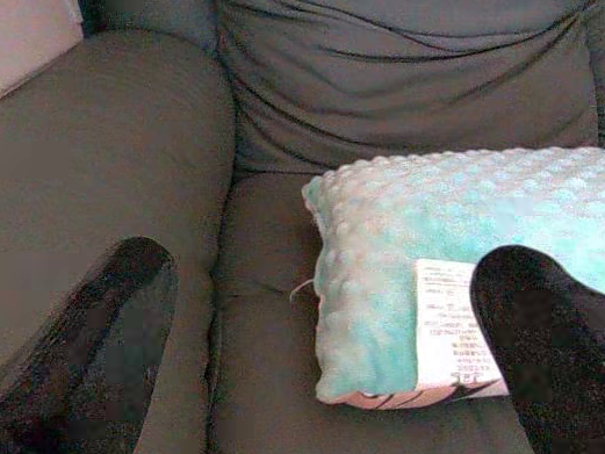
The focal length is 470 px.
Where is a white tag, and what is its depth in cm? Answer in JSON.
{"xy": [455, 355], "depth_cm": 22.5}
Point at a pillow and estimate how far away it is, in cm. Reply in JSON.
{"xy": [405, 223], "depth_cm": 25.7}
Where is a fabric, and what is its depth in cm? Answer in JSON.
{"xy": [109, 150], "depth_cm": 30.2}
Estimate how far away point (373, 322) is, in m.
0.232
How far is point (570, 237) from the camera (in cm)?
25.8
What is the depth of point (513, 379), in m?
0.086
